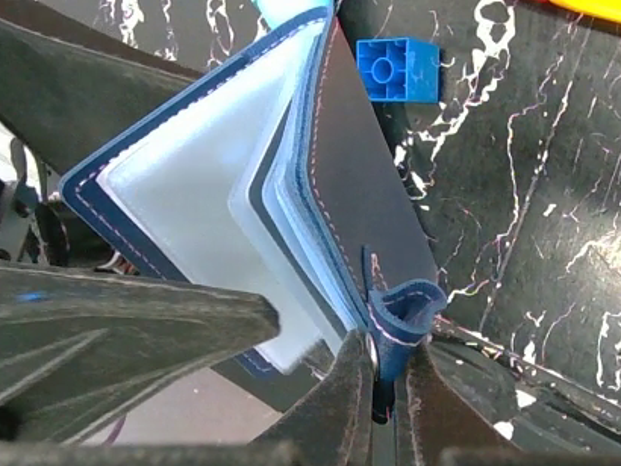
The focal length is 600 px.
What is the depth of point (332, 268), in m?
0.125
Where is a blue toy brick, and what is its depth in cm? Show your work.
Position in the image: (397, 67)
Opposite edges: (397, 38), (397, 100)
Apparent size = 100 - 38 = 62 px
Actual size ≈ 3.2 cm
Depth = focal length · actual size / apparent size = 600 · 3.2 / 62 = 31.0 cm
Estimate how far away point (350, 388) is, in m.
0.102
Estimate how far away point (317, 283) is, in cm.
13.5
